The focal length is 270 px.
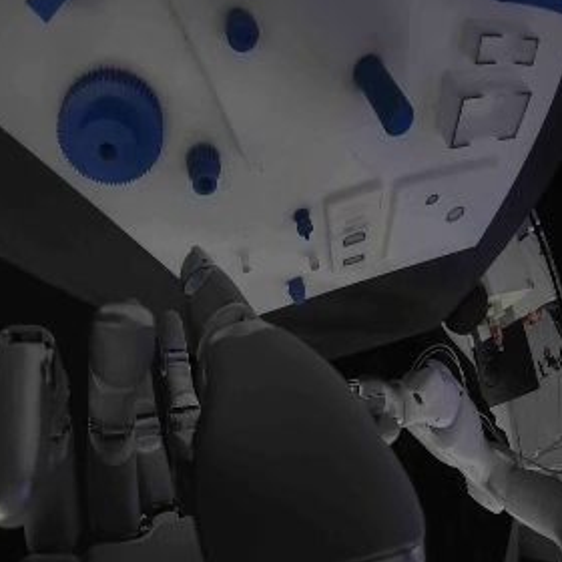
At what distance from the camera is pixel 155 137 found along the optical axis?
5.65 inches

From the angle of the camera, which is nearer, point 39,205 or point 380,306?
point 39,205

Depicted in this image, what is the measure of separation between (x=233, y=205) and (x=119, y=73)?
125mm

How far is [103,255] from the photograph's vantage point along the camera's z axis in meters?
0.225

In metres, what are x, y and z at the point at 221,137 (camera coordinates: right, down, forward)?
(-0.036, -0.078, 0.173)

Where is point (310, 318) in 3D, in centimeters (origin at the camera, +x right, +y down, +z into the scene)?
(5.1, 5.1, 47.2)

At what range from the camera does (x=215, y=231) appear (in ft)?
0.805

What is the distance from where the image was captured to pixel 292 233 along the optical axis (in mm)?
275

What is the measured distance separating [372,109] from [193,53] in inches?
4.22

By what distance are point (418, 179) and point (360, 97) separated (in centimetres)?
11.2

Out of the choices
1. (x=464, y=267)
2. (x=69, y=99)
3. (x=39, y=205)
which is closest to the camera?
(x=69, y=99)

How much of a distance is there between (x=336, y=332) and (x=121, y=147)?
19.73 inches

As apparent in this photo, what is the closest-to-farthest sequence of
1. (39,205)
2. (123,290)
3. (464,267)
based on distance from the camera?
(39,205), (123,290), (464,267)

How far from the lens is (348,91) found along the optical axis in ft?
0.494

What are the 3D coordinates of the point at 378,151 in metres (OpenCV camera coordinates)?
(0.079, -0.085, 0.210)

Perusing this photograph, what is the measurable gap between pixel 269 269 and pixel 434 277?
0.969ft

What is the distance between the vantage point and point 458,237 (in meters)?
0.327

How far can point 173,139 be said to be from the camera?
162mm

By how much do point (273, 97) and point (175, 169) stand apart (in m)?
0.082

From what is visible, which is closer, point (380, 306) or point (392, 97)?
point (392, 97)

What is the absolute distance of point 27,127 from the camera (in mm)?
111

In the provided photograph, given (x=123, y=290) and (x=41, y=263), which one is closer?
(x=41, y=263)

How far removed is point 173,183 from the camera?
0.623 ft
